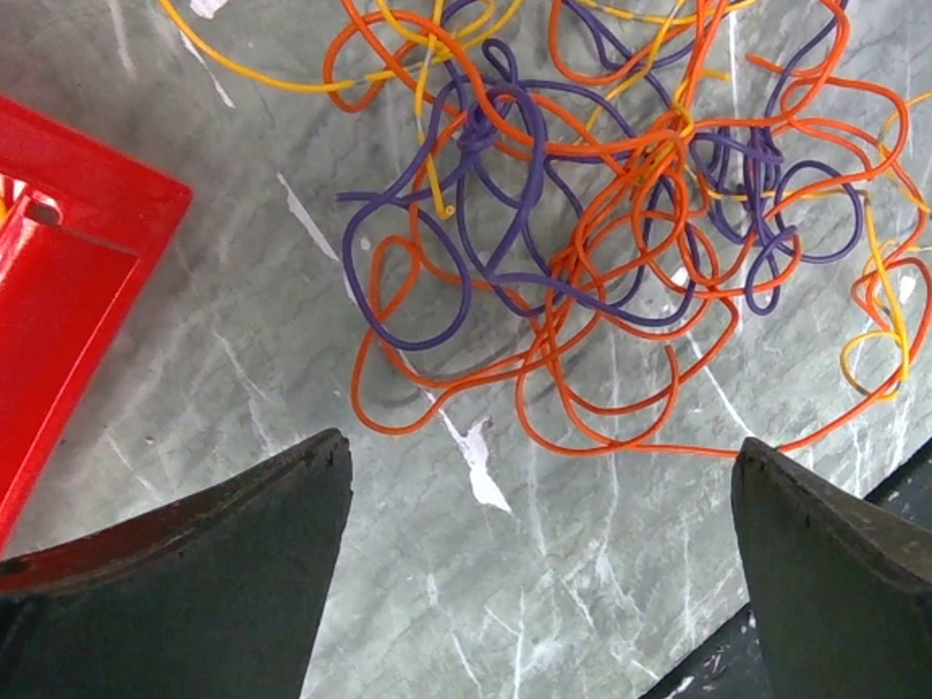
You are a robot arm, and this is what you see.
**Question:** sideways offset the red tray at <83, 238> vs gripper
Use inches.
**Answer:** left: 3.0 inches

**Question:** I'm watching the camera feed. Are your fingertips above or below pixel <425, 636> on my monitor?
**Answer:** above

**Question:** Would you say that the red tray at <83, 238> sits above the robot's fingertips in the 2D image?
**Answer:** yes

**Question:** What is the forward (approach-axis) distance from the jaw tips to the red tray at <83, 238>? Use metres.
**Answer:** around 0.009 metres

